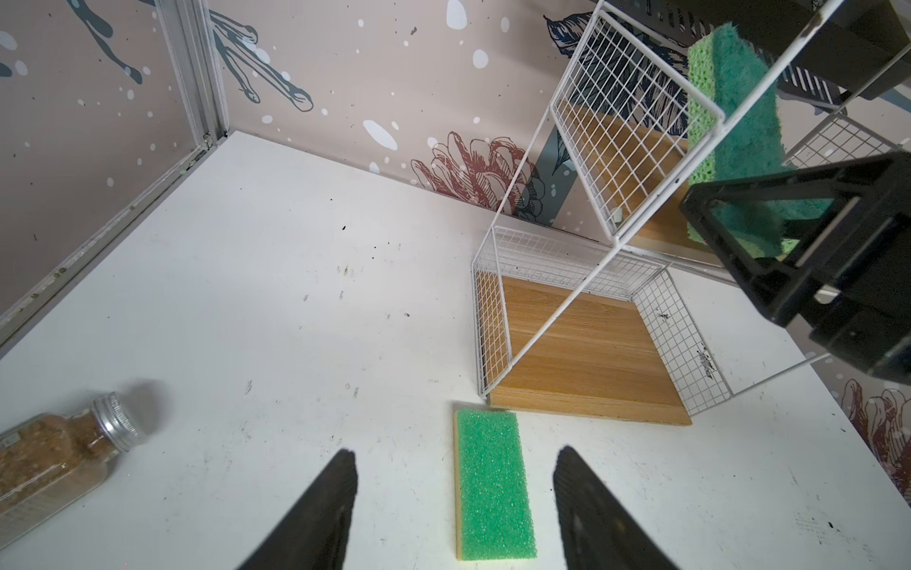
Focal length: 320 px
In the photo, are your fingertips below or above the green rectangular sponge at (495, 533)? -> Above
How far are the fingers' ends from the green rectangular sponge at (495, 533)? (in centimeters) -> 24.4 cm
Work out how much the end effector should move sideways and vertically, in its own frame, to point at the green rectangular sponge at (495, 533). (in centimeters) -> 3.8 cm right and 22.2 cm down
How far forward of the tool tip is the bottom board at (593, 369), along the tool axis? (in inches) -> 10.6 in
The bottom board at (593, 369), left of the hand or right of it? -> Right
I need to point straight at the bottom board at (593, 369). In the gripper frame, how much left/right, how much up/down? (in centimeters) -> 19.2 cm right and 20.7 cm down
